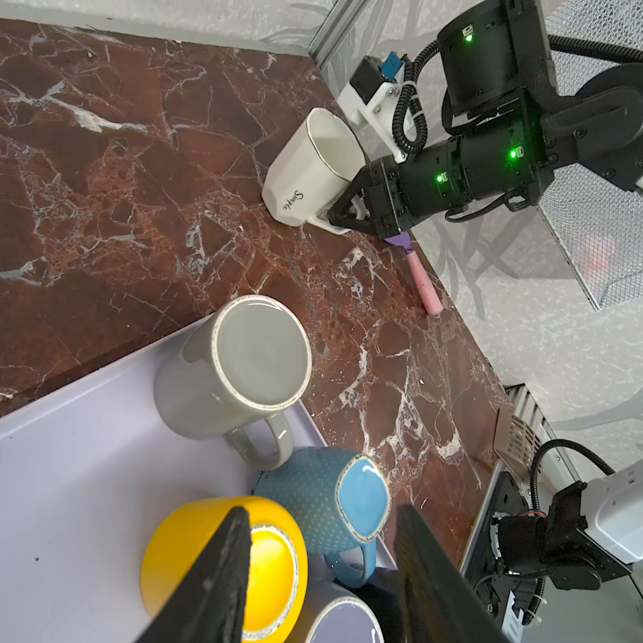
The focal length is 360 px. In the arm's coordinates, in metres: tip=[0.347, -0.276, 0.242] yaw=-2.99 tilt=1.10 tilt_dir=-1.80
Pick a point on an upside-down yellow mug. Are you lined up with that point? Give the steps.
Upside-down yellow mug: pixel (179, 550)
Spot straight below the gripper: (128, 537)
Offset right in the image: about 0.018 m
Offset up in the image: about -0.007 m
Image right, in the arm's axes = (cos(yaw), sin(yaw)) = (cos(-2.99), sin(-2.99)) = (-0.989, -0.151)
Image up, in the arm's axes = (-sin(yaw), cos(yaw)) = (0.151, -0.989)
Move = offset right * image right + offset up * image up = 0.018 * (-0.989, -0.151) + (-0.007) * (0.151, -0.989) = (-0.019, 0.004) m
Goal = tip + move = (0.347, -0.276) + (-0.019, 0.004) = (0.328, -0.272) m
Distance to move = sqrt((-0.019)^2 + 0.004^2) = 0.019 m
Lined up (within 0.02 m)? 0.019 < 0.02, so yes
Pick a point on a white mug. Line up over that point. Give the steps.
White mug: pixel (306, 166)
Spot straight below the gripper: (128, 537)
Offset right in the image: about 0.073 m
Offset up in the image: about 0.308 m
Image right, in the arm's axes = (cos(yaw), sin(yaw)) = (cos(-2.99), sin(-2.99)) = (-0.989, -0.151)
Image up, in the arm's axes = (-sin(yaw), cos(yaw)) = (0.151, -0.989)
Move = offset right * image right + offset up * image up = 0.073 * (-0.989, -0.151) + 0.308 * (0.151, -0.989) = (-0.026, -0.316) m
Goal = tip + move = (0.347, -0.276) + (-0.026, -0.316) = (0.321, -0.592) m
Distance to move = sqrt((-0.026)^2 + (-0.316)^2) = 0.317 m
Already lined up (within 0.02 m)? 0.317 >= 0.02, so no
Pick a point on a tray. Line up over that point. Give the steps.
Tray: pixel (6, 501)
Spot straight below the gripper: (128, 537)
Offset right in the image: about -0.075 m
Offset up in the image: about 0.019 m
Image right, in the arm's axes = (cos(yaw), sin(yaw)) = (cos(-2.99), sin(-2.99)) = (-0.989, -0.151)
Image up, in the arm's axes = (-sin(yaw), cos(yaw)) = (0.151, -0.989)
Move = offset right * image right + offset up * image up = -0.075 * (-0.989, -0.151) + 0.019 * (0.151, -0.989) = (0.077, -0.007) m
Goal = tip + move = (0.347, -0.276) + (0.077, -0.007) = (0.424, -0.283) m
Distance to move = sqrt(0.077^2 + (-0.007)^2) = 0.077 m
Already lined up (within 0.02 m)? 0.077 >= 0.02, so no
